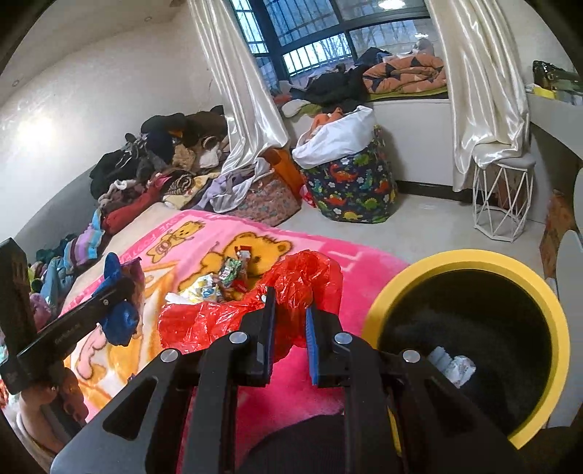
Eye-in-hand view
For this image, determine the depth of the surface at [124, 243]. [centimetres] 92.2 cm
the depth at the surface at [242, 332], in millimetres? 83 mm
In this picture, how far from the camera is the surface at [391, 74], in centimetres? 93.2 cm
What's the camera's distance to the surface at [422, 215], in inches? 44.5 in
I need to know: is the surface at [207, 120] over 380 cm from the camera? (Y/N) N
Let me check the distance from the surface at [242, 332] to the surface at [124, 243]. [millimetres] 1188 mm
